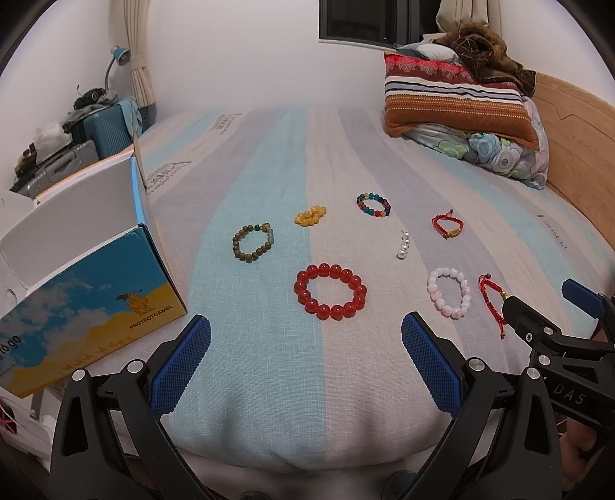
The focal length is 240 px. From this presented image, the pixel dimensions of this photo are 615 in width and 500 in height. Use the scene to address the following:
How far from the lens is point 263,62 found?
3.032ft

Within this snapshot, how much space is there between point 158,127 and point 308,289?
122.3cm

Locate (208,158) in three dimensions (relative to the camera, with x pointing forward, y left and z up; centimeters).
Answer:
(60.0, 27.9, 27.2)

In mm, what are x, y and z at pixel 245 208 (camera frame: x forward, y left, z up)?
(372, 98, 72)

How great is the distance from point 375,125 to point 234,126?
617 millimetres

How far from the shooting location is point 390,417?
0.154 m

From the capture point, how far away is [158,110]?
40.37 inches

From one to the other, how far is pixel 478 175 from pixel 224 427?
909 millimetres

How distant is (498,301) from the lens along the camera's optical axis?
0.773 feet

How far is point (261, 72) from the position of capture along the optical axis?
37.82 inches

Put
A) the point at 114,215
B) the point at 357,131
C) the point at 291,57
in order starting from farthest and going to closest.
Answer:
the point at 291,57, the point at 357,131, the point at 114,215

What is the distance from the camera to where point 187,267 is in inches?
10.71

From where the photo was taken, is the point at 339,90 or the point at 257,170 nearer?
the point at 257,170

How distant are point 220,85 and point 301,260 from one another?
1245 millimetres

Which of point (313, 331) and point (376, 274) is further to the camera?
point (376, 274)

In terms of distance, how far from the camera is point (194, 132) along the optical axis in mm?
835

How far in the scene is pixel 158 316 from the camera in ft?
0.655
